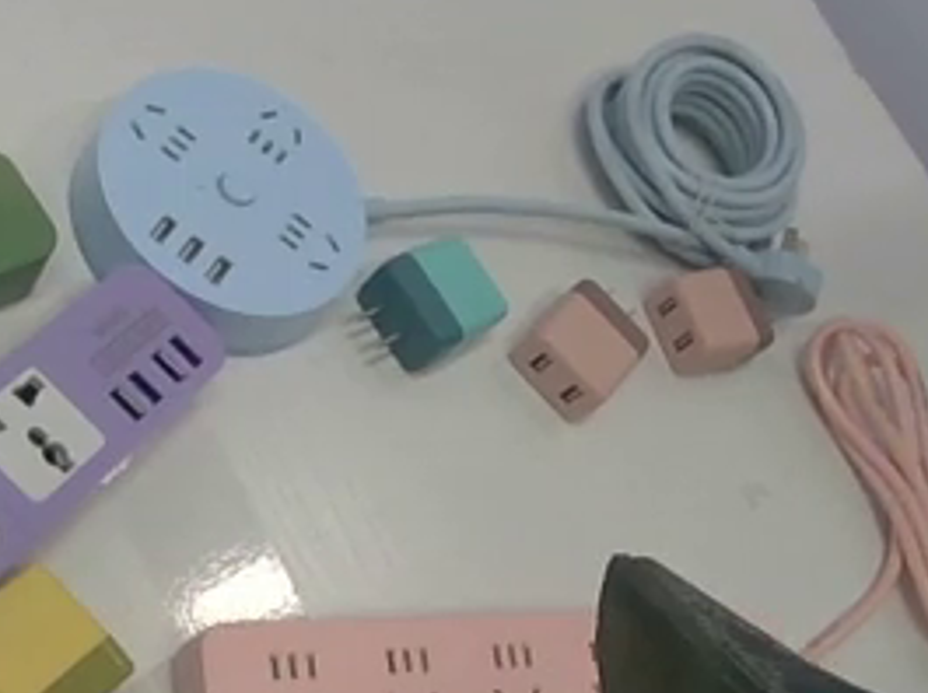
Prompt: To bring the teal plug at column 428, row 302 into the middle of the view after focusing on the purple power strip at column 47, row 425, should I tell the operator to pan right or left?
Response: right

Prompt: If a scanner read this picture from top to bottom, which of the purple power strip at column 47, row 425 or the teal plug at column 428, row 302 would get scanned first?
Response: the teal plug

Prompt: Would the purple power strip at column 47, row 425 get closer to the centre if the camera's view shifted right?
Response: no

